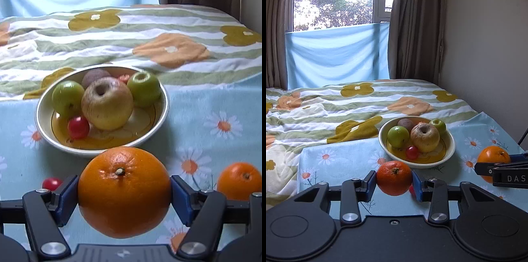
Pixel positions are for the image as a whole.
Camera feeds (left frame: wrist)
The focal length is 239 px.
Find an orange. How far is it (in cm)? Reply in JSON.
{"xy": [124, 192], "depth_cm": 11.1}
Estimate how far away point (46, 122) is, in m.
0.35
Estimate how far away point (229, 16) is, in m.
1.16
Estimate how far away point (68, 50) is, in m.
0.93
